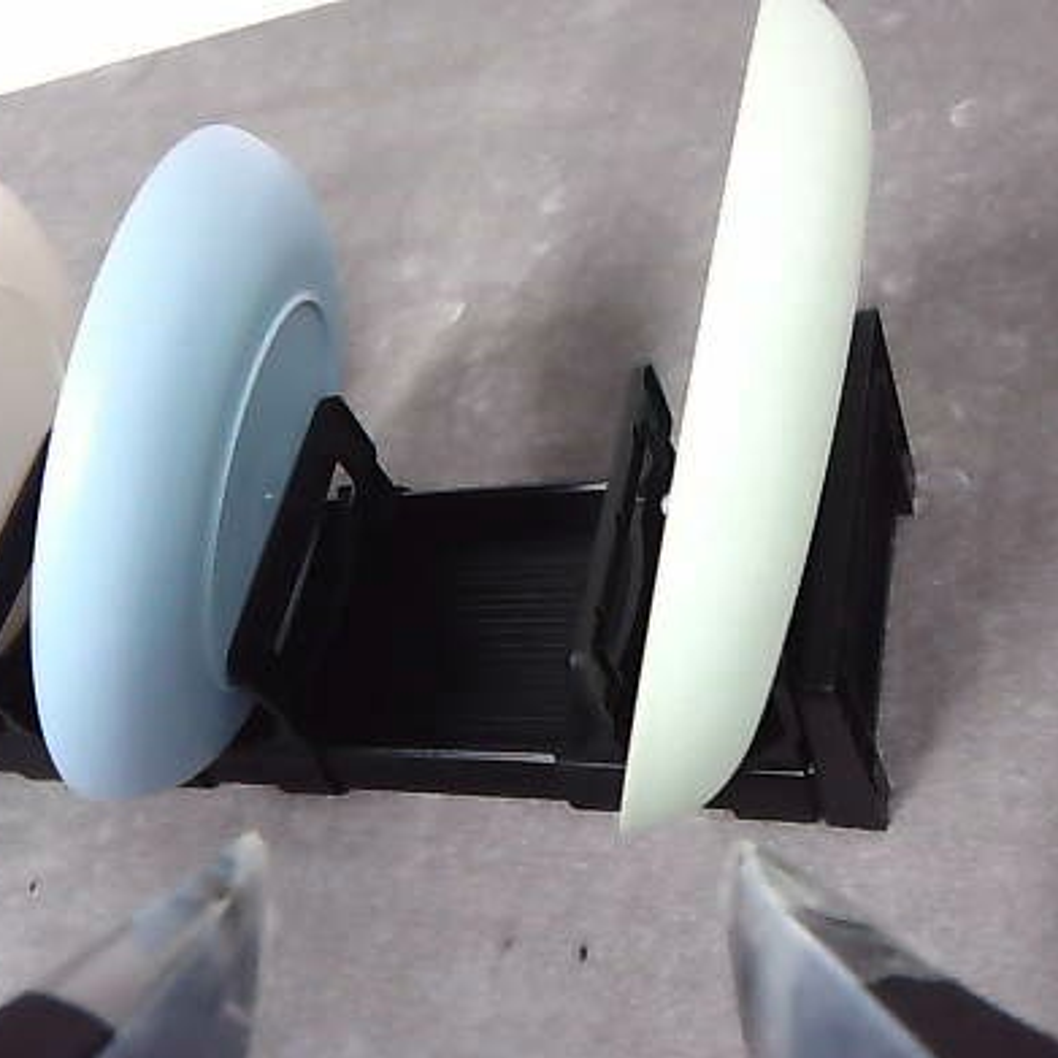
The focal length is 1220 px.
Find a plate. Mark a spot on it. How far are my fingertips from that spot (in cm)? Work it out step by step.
Where the fingertips would meet: at (499, 881), depth ≈ 13.4 cm
Plate: at (204, 358), depth ≈ 28.7 cm
Forward = object depth − fingertip depth = 28.7 − 13.4 = 15.3 cm
Right of the fingertips ≈ -6.9 cm
Down from the fingertips ≈ -9.3 cm
Total distance = √(forward² + right² + down²) = √(15.3² + (-6.9)² + (-9.3)²) = 19.2 cm
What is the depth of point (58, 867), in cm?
44.6
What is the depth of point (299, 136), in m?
0.64
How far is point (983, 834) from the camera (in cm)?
32.2
